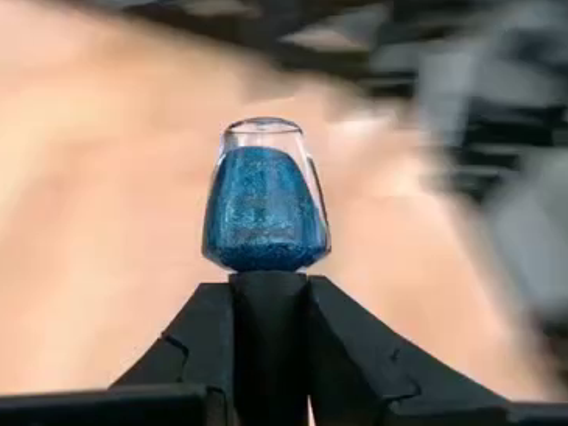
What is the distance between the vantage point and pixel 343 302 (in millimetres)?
93

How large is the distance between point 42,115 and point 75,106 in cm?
3.4

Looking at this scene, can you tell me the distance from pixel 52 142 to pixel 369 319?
403mm

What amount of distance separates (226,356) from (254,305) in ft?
0.08

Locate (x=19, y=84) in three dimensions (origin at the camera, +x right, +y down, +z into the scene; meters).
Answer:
(-0.259, -0.126, 0.465)

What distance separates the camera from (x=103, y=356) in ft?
0.96

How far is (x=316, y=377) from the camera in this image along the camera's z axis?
8.6cm

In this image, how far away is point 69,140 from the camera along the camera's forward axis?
0.42 m

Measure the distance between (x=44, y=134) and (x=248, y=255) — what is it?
0.39 meters

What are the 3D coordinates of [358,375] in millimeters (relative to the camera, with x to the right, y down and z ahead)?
(10, 21, 68)

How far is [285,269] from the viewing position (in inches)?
3.88

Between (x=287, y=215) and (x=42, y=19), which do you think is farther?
(x=42, y=19)

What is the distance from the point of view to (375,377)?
66 millimetres

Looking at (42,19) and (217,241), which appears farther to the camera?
(42,19)

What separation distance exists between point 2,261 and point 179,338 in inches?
11.57

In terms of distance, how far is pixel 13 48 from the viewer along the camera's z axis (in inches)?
19.96

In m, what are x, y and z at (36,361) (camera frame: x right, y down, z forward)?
(-0.142, 0.085, 0.274)

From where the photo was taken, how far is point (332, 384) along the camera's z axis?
7.8cm

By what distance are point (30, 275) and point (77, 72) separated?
276 mm

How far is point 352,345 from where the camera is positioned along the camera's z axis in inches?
2.94
